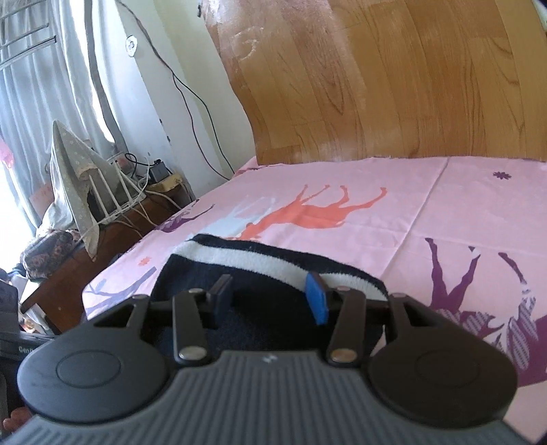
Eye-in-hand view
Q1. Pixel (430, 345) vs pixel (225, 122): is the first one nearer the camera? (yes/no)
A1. Yes

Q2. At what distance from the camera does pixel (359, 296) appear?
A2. Looks like 3.5 in.

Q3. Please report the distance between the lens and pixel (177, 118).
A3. Somewhere near 28.7 in.

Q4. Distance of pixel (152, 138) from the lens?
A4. I'd say 30.6 in.

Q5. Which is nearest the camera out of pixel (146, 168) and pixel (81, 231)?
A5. That's pixel (81, 231).

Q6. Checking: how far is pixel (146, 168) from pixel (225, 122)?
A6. It comes to 12.0 in.

